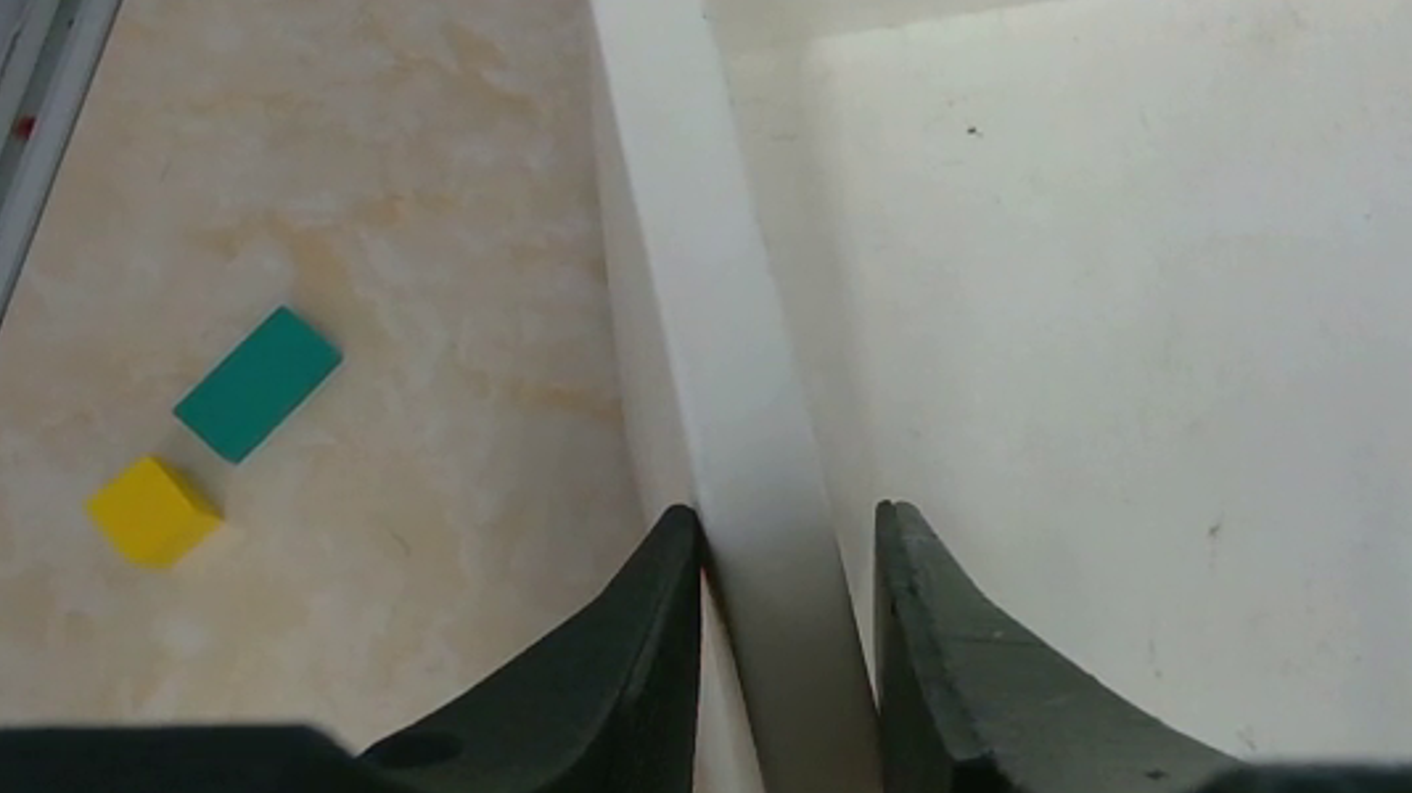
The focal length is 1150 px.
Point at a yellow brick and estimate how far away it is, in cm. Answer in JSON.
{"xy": [154, 516], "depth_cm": 35.4}
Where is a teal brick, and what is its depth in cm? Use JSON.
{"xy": [281, 363], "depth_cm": 38.4}
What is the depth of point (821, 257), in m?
0.176
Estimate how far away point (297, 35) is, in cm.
42.3
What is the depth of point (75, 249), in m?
0.394
